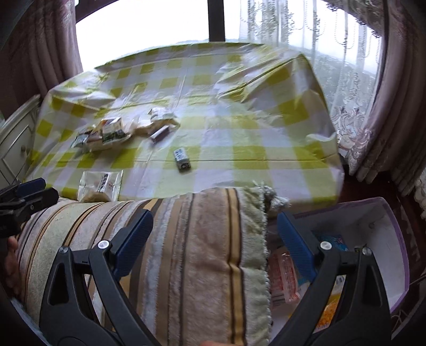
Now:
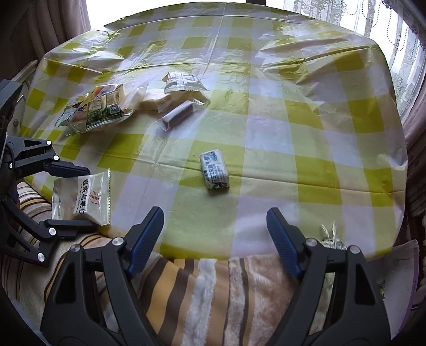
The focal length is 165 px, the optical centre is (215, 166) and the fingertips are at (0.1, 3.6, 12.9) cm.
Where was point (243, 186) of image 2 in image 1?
[199, 166]
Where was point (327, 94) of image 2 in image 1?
[263, 104]
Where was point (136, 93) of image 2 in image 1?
[132, 122]
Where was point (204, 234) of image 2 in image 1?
[177, 191]
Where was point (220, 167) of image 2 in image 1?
[184, 155]
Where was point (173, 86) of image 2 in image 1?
[156, 117]
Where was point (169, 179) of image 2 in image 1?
[157, 167]
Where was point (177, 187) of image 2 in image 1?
[161, 170]
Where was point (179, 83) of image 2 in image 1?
[159, 114]
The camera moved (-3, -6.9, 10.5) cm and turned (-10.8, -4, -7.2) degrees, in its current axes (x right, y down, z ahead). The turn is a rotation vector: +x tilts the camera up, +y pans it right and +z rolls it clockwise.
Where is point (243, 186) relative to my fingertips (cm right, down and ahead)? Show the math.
In image 1: (199, 166)
Lens distortion: small
Without the rotation = (199, 166) rotated by (10.8, 4, 7.2) degrees = (212, 133)
Disparity in y = 133 - 186 = -53 px
Pixels from centre = 133 - 166 = -33 px
Depth = (focal length * move down - pixels from centre * move ahead) / disparity = (165 * (-6.9) - (-33) * 10.5) / (-53) = (-1138.5 - (-346.5)) / (-53) = -792 / (-53) = 14.9 cm
Right of the camera = (x - centre x) * depth / focal length = (243 - 215) * 14.9 / 165 = 2.5 cm
Down from the camera = (y - centre y) * depth / focal length = (186 - 166) * 14.9 / 165 = 1.8 cm
From the fingertips = (right, down, depth) - fingertips = (2.5, 1.8, 14.9) - (0.1, 3.6, 12.9) = (2.4, -1.8, 2.0) cm
Would closing now pinch that exact spot? no
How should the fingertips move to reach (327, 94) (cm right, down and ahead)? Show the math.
In image 1: (263, 104)
Lens distortion: too large to triangulate
Depth by eye ≈ 20.2 cm
Right of the camera ≈ 18.4 cm
Down from the camera ≈ -11.8 cm
From the fingertips = (right, down, depth) - fingertips = (18.4, -11.8, 20.2) - (0.1, 3.6, 12.9) = (18.3, -15.4, 7.3) cm
Would closing now pinch that exact spot? no
